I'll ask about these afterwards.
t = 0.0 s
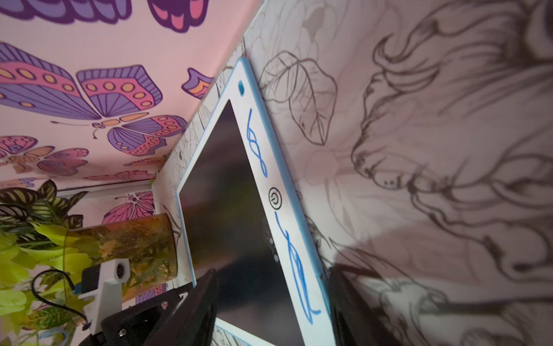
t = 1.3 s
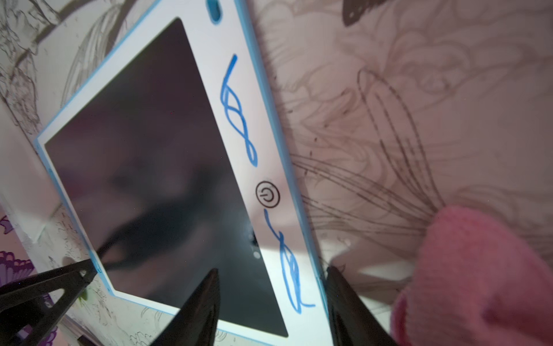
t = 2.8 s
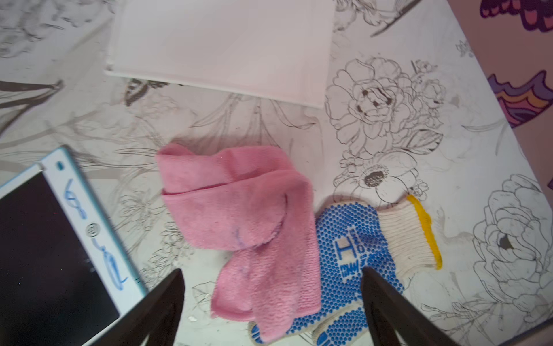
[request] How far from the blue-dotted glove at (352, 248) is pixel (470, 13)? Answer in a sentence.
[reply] In the real scene, pixel (470, 13) and the blue-dotted glove at (352, 248) are separated by 29.8 centimetres, point to point.
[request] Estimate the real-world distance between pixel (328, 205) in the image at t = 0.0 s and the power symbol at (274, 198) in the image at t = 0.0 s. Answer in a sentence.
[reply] As the crow flies, pixel (328, 205) in the image at t = 0.0 s to the power symbol at (274, 198) in the image at t = 0.0 s is 3.8 centimetres.
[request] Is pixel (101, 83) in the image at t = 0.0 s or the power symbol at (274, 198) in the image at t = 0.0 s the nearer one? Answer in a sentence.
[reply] Of pixel (101, 83) in the image at t = 0.0 s and the power symbol at (274, 198) in the image at t = 0.0 s, the lower depth value goes to the power symbol at (274, 198) in the image at t = 0.0 s.
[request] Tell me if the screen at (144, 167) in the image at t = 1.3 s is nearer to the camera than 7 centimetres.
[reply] no
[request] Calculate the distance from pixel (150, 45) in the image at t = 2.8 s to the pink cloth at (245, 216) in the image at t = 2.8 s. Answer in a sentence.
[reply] The direct distance between pixel (150, 45) in the image at t = 2.8 s and the pink cloth at (245, 216) in the image at t = 2.8 s works out to 21.8 centimetres.
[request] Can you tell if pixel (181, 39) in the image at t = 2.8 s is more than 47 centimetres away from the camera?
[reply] no
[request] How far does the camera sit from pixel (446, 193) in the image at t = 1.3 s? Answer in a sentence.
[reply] The photo places pixel (446, 193) in the image at t = 1.3 s at a depth of 6.6 centimetres.
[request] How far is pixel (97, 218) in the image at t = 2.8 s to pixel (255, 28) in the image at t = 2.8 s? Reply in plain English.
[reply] Straight-line distance, pixel (97, 218) in the image at t = 2.8 s to pixel (255, 28) in the image at t = 2.8 s: 26.6 centimetres.
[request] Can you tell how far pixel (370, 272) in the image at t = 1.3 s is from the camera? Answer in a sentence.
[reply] Pixel (370, 272) in the image at t = 1.3 s has a depth from the camera of 8.7 centimetres.
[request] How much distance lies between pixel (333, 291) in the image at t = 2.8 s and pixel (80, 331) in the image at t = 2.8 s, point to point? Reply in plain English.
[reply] Straight-line distance, pixel (333, 291) in the image at t = 2.8 s to pixel (80, 331) in the image at t = 2.8 s: 26.2 centimetres.
